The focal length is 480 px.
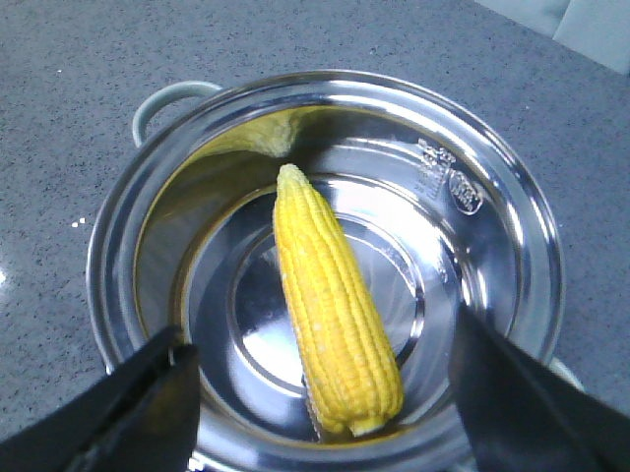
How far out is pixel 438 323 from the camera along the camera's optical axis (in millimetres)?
301

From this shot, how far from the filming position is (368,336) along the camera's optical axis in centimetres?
26.4

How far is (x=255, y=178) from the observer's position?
0.333m

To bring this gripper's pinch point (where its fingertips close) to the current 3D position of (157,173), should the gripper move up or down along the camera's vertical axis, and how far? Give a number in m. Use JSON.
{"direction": "up", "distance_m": 0.061}

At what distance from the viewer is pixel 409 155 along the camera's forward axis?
312 millimetres

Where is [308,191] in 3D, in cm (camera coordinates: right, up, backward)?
(-0.2, 2.2, -32.0)

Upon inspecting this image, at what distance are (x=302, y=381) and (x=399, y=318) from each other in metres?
0.074

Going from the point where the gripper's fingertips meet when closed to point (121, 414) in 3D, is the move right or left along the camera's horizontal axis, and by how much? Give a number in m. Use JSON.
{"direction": "left", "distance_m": 0.034}

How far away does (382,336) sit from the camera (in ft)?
0.884

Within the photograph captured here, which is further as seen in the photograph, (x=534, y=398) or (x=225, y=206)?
(x=225, y=206)

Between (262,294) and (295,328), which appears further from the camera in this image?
(262,294)

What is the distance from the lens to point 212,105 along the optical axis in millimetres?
291

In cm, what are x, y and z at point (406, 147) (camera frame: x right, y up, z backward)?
(6.0, 4.9, -31.0)

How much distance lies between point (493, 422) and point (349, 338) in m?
0.171

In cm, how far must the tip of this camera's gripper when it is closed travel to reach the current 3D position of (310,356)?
15.2

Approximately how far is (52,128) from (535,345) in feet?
1.461

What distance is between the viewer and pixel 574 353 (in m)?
0.351

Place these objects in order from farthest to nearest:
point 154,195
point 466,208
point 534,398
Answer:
point 466,208
point 154,195
point 534,398

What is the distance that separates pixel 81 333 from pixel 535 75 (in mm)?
474

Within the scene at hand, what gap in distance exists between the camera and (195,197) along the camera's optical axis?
30.3 centimetres

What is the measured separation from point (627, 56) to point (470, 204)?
31.9 centimetres

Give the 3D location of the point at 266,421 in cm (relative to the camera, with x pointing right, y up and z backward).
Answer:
(-2.8, -12.0, -29.7)

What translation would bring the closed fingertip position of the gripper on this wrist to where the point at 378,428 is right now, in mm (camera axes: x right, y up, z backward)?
(30, -69, -125)

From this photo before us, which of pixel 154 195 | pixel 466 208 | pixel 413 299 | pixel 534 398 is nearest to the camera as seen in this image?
pixel 534 398

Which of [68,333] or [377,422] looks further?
[68,333]

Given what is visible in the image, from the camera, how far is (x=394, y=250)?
13.34 inches

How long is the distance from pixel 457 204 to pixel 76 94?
38.8 cm
